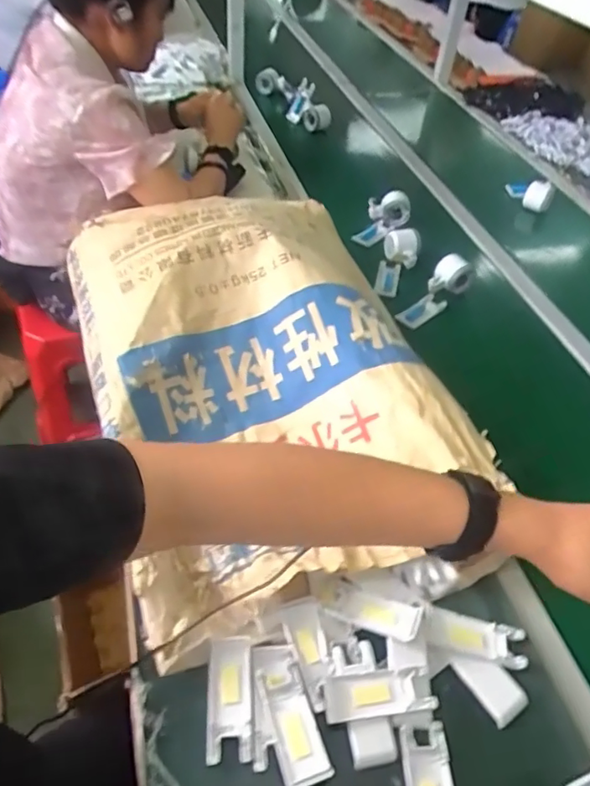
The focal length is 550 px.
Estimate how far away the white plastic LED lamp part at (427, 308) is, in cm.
99.9
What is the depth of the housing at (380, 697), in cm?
52.4
